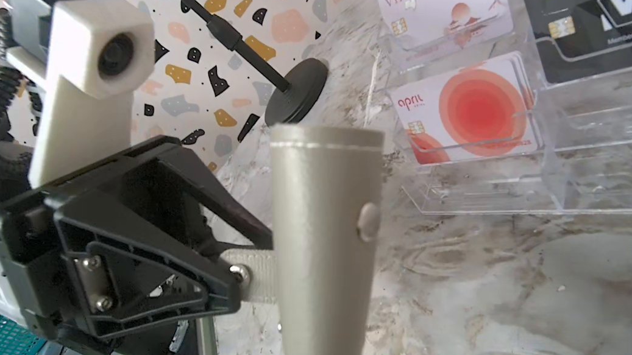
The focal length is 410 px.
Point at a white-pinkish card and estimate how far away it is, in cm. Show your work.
Location: (462, 114)
Edges: (408, 136), (532, 99)
Span in pixels = √((532 − 408)² + (136 − 99)²) = 129 px
Actual span ≈ 8.4 cm
Depth = focal length × actual span / span in pixels = 410 × 8.4 / 129 = 26.7 cm
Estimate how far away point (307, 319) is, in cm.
7.4
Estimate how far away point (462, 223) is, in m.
0.282
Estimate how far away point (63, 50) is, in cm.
15.6
